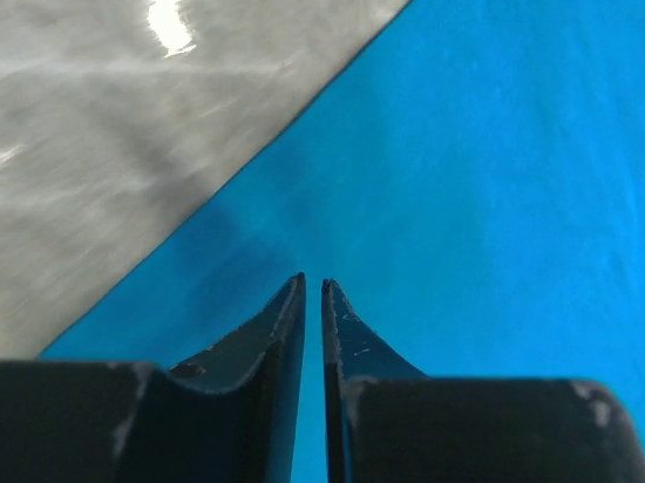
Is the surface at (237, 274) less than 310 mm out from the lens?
Yes
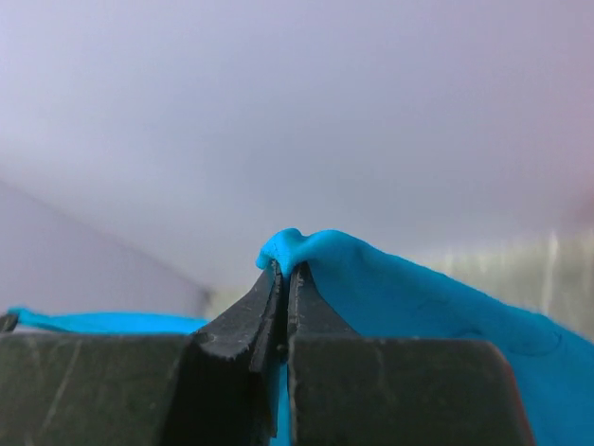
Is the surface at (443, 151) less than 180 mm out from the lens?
No
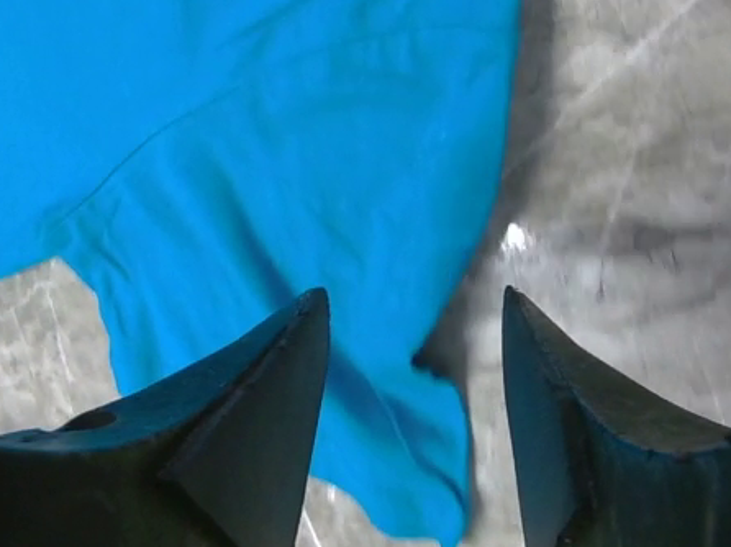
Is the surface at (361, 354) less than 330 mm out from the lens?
Yes
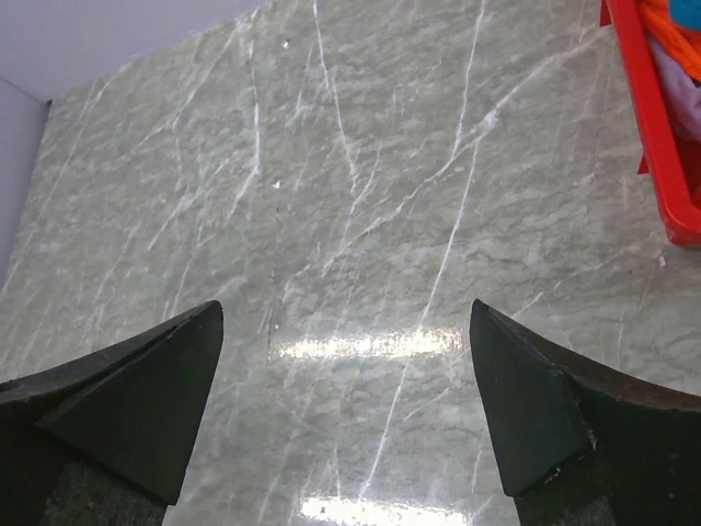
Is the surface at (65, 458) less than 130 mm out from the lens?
Yes
